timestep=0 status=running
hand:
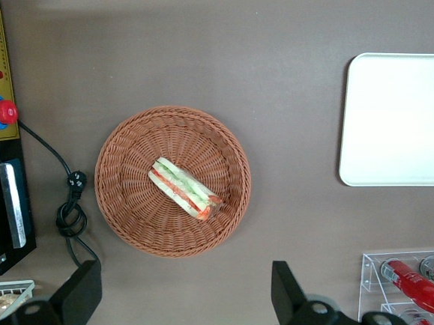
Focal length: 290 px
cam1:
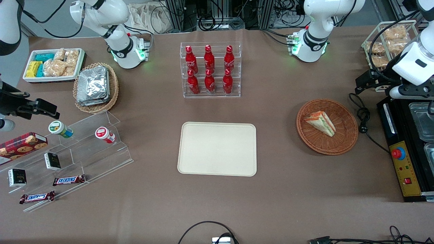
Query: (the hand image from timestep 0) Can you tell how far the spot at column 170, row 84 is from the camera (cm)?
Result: 56.6 cm.
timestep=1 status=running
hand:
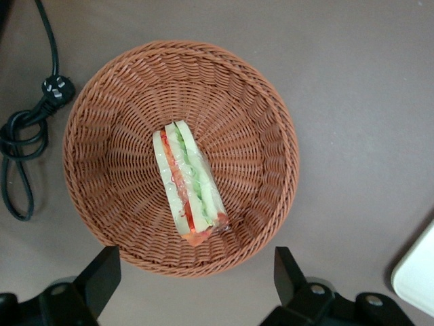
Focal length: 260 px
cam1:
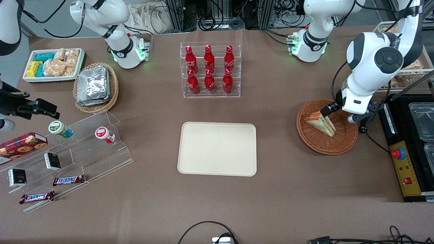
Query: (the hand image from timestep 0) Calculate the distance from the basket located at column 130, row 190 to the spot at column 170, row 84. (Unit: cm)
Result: 22.6 cm.
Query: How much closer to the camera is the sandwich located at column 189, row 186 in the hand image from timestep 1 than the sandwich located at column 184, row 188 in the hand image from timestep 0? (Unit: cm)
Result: 22.7 cm.
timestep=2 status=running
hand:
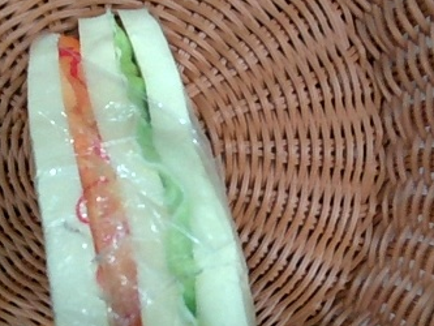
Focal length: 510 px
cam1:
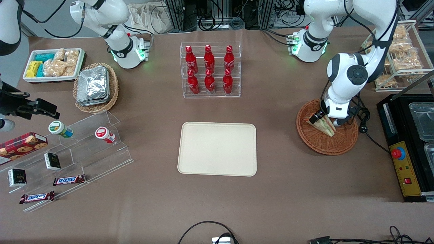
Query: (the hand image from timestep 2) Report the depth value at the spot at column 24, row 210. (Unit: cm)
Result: 21.0 cm.
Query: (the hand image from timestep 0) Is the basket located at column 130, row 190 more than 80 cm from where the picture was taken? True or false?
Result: False.
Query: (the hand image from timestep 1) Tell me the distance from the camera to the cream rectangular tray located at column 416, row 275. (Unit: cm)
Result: 37.6 cm.
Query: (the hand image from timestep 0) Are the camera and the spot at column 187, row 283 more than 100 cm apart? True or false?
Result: False.
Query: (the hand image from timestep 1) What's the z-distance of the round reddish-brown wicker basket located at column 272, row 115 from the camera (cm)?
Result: 30.3 cm.
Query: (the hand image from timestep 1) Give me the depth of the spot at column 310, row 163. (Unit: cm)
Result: 36.4 cm.
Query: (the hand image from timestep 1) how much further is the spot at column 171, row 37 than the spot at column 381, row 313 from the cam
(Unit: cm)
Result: 25.8 cm.
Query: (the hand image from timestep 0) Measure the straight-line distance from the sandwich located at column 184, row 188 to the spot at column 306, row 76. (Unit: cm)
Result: 32.5 cm.
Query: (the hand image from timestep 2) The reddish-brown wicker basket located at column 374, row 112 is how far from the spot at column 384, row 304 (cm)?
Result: 7.7 cm.
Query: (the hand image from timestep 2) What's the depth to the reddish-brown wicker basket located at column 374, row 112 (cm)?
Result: 20.8 cm.
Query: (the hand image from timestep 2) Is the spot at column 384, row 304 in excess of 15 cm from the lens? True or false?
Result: True.
